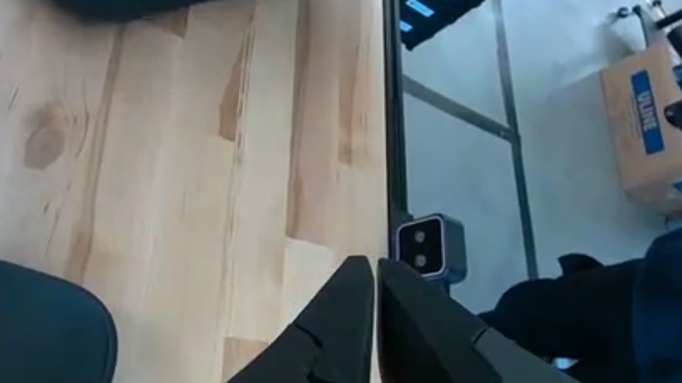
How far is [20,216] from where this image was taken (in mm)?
274

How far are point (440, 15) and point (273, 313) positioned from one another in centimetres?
56.7

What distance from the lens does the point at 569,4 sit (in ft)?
10.317

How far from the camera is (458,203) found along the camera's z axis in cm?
194.0

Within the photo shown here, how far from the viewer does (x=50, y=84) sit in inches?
11.92

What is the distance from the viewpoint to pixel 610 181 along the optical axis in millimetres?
2791

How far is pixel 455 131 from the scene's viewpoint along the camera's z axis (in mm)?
2056

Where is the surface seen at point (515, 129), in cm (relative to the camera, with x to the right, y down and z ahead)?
(75.1, -26.6, 233.9)

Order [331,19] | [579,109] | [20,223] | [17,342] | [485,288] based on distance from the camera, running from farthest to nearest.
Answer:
[579,109], [485,288], [331,19], [20,223], [17,342]

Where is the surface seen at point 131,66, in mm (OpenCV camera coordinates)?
(-132, -79, 337)

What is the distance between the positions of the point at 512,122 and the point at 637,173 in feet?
2.969

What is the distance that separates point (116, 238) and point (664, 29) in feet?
13.668

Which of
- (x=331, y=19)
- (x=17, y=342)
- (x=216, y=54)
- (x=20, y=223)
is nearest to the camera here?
(x=17, y=342)

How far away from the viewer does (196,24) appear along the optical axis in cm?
37.9

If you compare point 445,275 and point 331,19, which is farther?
point 331,19

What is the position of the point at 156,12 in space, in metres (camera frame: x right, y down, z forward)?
(-0.122, -0.118, 0.355)

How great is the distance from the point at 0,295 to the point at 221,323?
0.400 ft

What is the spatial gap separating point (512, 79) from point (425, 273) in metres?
2.257

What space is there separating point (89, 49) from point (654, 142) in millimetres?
2986

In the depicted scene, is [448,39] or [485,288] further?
[448,39]

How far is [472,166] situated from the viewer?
6.762 ft

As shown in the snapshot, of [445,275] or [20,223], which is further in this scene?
[445,275]

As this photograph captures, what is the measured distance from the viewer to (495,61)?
240.5 centimetres
